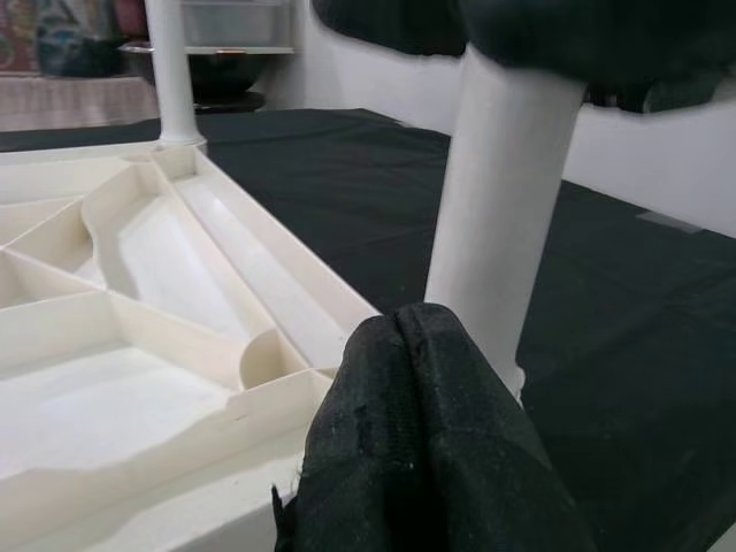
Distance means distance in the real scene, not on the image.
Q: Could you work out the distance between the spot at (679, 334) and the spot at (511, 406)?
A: 35.6 centimetres.
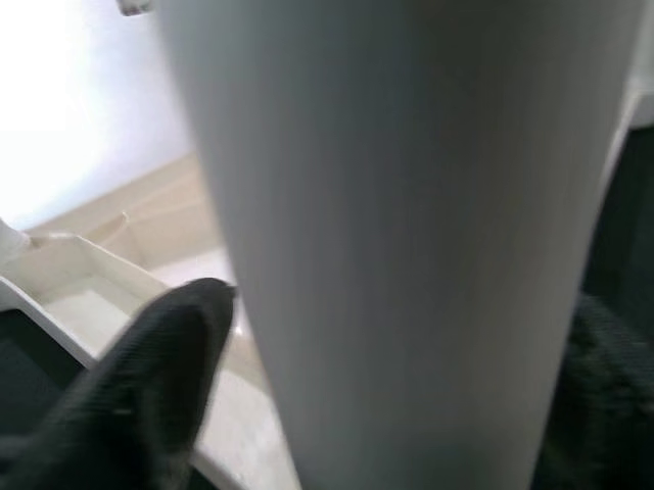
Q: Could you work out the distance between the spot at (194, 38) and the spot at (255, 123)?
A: 1.6 centimetres.
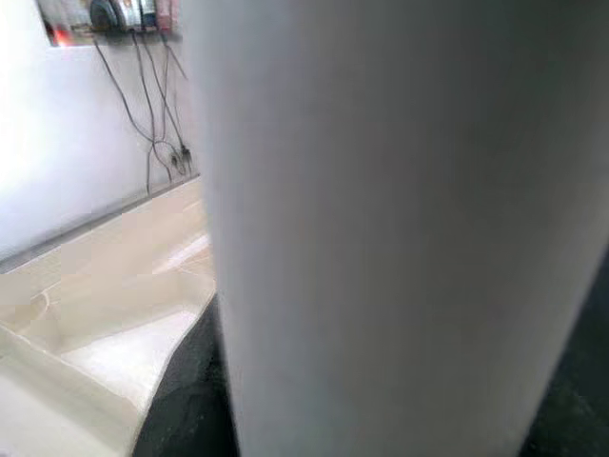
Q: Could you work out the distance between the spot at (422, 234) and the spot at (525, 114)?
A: 1.7 centimetres.
